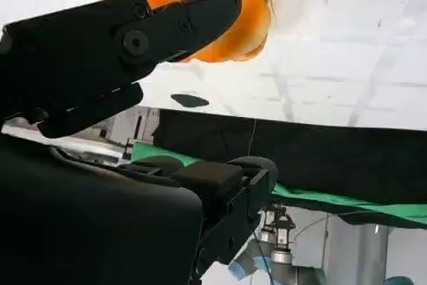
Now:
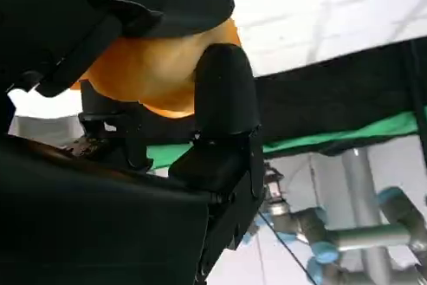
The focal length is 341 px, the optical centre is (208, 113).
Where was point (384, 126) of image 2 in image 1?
[409, 211]
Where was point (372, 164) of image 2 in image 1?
[390, 246]
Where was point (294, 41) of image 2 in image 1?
[338, 102]
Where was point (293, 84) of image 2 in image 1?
[331, 141]
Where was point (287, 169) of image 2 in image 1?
[301, 221]
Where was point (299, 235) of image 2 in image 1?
out of view
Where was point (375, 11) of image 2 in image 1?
[419, 98]
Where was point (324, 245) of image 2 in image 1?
out of view
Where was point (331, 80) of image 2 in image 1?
[369, 149]
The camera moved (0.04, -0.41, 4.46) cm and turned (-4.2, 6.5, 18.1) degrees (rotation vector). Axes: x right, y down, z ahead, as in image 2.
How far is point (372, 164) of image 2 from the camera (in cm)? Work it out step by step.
In image 1: (390, 246)
Lens distortion: small
Corrected for the turn = (390, 246) rotated by (4.2, -6.5, -18.1) degrees = (366, 160)
Shift in x = 366 - 372 = -6 px, too small to triangulate
Depth by eye ~ 171.7 cm
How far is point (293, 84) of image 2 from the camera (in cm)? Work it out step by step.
In image 1: (331, 141)
Lens distortion: small
Corrected for the turn = (331, 141) rotated by (4.2, -6.5, -18.1) degrees = (288, 83)
Shift in x = 288 - 293 = -5 px, too small to triangulate
Depth by eye ~ 79.5 cm
